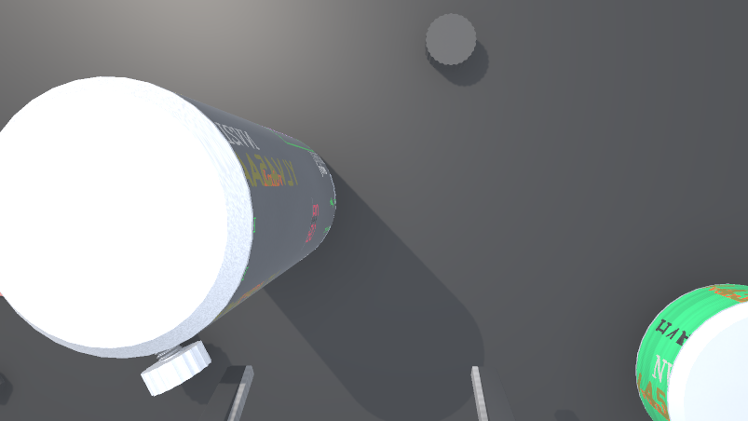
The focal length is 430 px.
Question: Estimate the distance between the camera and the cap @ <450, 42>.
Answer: 19.8 cm from the camera.

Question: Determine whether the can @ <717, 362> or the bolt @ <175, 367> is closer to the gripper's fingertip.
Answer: Go with the bolt.

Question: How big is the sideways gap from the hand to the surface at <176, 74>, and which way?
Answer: Roughly 9.9 cm left for the surface at <176, 74>.

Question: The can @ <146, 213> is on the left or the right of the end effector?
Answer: The can @ <146, 213>? left.

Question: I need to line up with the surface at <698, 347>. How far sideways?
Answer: 13.8 cm right to line up with the surface at <698, 347>.

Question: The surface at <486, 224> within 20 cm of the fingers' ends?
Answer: Yes.

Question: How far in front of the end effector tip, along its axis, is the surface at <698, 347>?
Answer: It's 3.4 cm.

